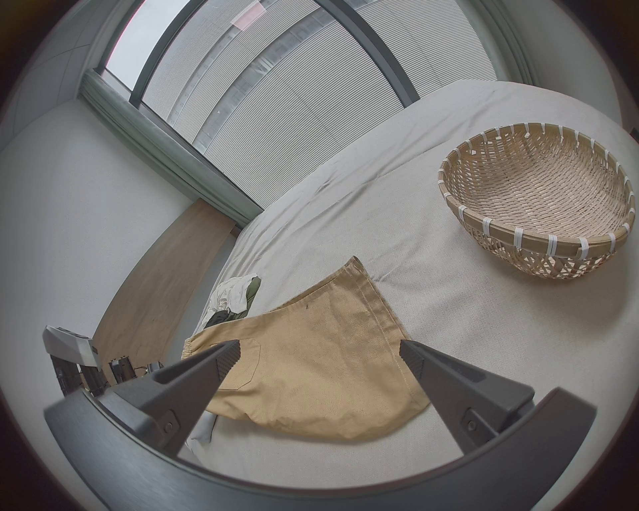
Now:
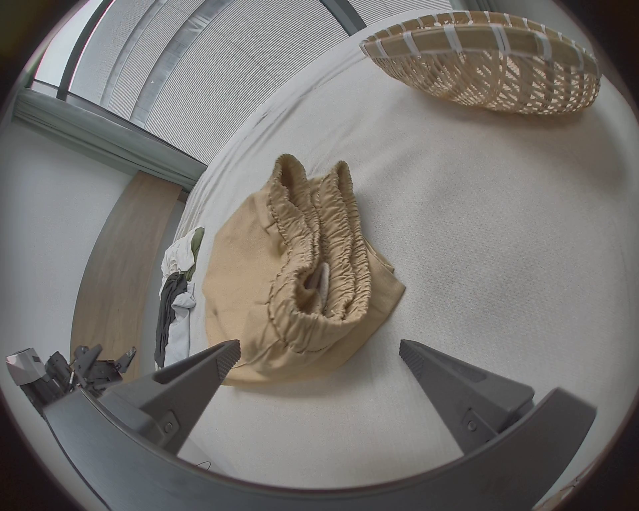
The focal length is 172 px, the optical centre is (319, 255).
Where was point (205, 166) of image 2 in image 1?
[260, 209]
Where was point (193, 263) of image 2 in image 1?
[244, 309]
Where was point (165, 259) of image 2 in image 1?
[216, 294]
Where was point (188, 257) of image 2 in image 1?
[241, 302]
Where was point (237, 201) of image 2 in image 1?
[301, 271]
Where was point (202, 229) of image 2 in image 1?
[258, 279]
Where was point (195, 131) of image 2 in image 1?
[257, 176]
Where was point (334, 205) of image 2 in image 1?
moved
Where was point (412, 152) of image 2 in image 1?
[463, 295]
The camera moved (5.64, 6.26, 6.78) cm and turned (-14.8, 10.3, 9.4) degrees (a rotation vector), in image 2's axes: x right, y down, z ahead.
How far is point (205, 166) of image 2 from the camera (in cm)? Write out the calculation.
Same point in image 1: (260, 209)
Lens distortion: too large to triangulate
Depth ≈ 103.5 cm
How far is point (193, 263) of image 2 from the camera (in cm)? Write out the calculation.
Same point in image 1: (244, 309)
Lens distortion: too large to triangulate
Depth ≈ 43.0 cm
